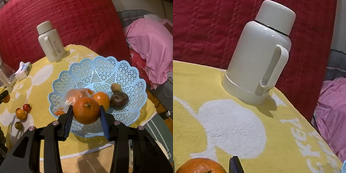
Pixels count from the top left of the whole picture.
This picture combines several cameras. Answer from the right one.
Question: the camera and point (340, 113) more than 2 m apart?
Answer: no

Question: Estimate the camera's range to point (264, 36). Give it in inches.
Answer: Looks like 15.3 in.

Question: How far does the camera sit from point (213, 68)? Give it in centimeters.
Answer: 50.5 cm.

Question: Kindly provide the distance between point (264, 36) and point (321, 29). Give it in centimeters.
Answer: I get 101.3 cm.

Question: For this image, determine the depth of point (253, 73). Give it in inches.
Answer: 16.3 in, roughly.

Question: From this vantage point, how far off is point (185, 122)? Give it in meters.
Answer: Close to 0.262 m.

